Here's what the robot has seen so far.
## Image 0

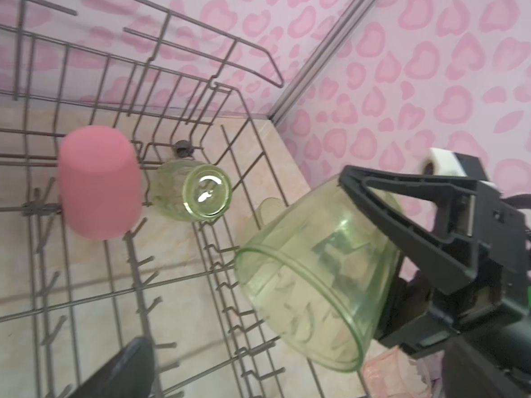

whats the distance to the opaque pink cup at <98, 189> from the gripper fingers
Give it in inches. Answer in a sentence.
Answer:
Measured at the fingertips, my distance to the opaque pink cup at <98, 189> is 11.1 inches.
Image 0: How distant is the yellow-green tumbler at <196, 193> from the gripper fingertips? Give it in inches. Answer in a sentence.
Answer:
From the fingertips, the distance to the yellow-green tumbler at <196, 193> comes to 11.7 inches.
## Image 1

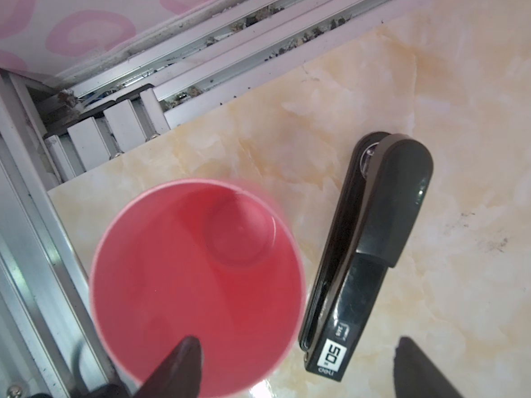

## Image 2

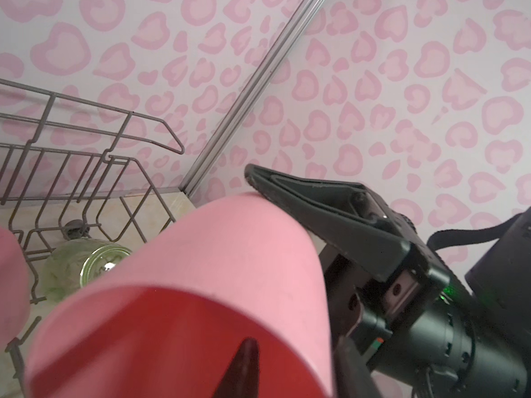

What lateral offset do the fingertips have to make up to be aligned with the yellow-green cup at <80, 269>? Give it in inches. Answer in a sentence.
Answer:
The sideways correction needed to align the end effector with the yellow-green cup at <80, 269> is 9.0 inches left.
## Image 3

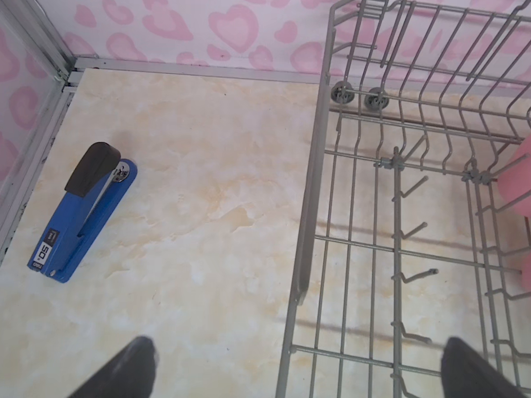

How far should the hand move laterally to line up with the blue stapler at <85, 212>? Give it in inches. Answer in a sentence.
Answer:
Measured sideways from the fingers, the position of the blue stapler at <85, 212> is 9.2 inches left.
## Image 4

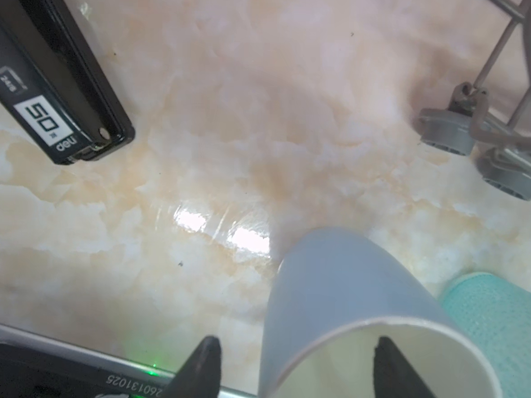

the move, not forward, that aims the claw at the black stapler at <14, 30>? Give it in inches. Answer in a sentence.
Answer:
For the TCP to aim directly at the black stapler at <14, 30>, the required in-plane correction is 4.4 inches left and 3.3 inches up.
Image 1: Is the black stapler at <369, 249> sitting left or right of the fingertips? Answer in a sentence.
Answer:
The black stapler at <369, 249> lies to the gripper's right.
